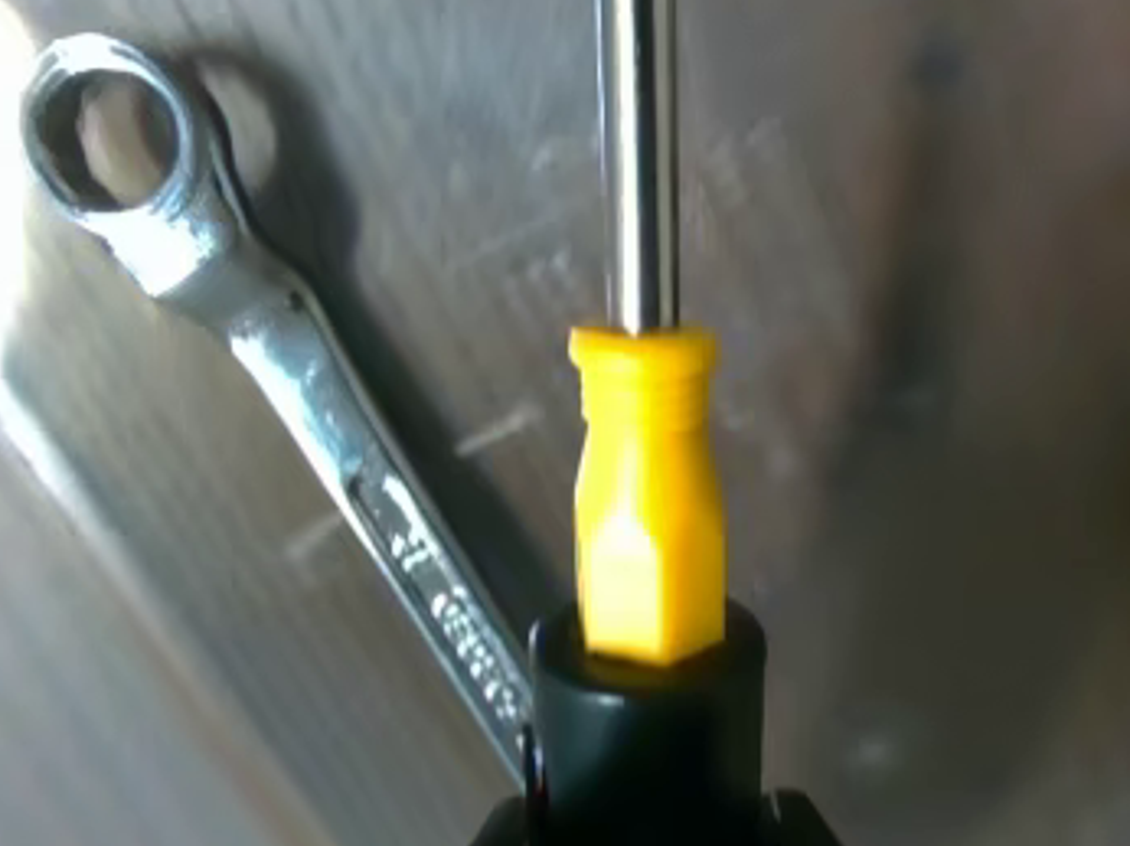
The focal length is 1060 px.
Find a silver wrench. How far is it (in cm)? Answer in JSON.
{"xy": [187, 249], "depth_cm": 11.4}
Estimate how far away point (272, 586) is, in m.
0.139
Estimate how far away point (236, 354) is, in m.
0.124
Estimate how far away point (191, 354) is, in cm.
12.7
